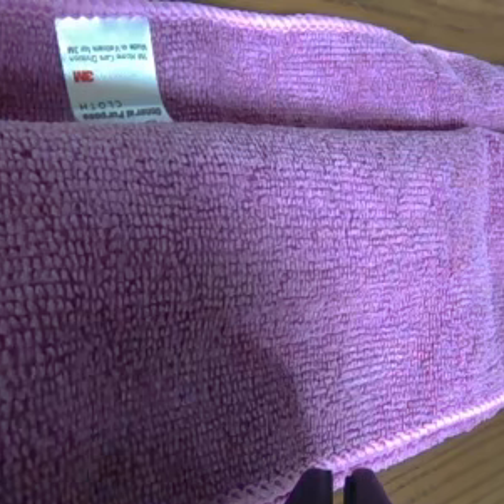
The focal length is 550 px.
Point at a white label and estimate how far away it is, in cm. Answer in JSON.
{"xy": [104, 42], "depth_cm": 11.4}
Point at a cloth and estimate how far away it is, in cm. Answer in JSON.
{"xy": [168, 312], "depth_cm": 9.1}
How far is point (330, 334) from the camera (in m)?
0.114
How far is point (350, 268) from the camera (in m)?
0.118
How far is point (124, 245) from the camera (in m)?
0.087
